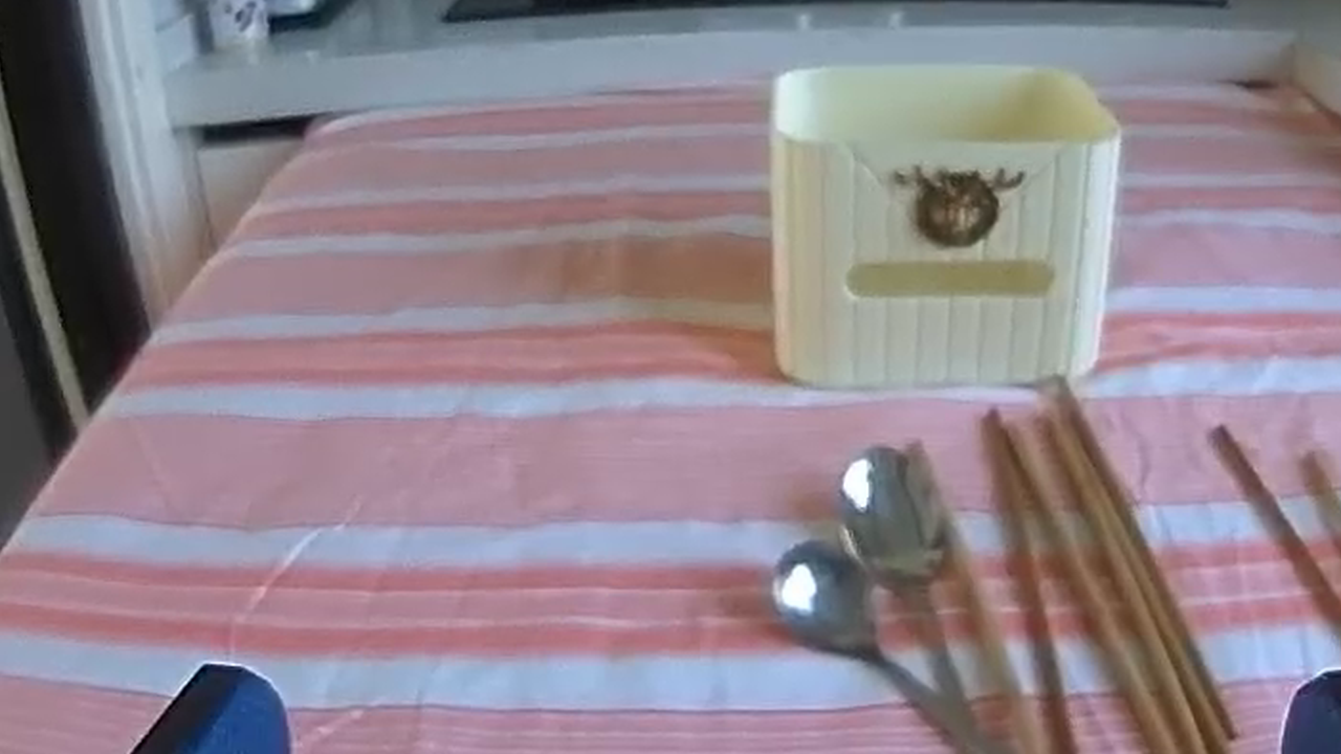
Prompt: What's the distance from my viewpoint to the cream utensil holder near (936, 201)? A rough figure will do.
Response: approx. 52 cm

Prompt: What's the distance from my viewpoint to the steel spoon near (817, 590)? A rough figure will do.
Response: approx. 41 cm

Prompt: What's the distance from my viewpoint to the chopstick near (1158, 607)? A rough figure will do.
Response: approx. 42 cm

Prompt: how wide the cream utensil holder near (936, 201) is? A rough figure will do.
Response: approx. 16 cm

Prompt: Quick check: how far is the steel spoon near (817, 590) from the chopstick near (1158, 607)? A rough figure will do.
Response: approx. 13 cm

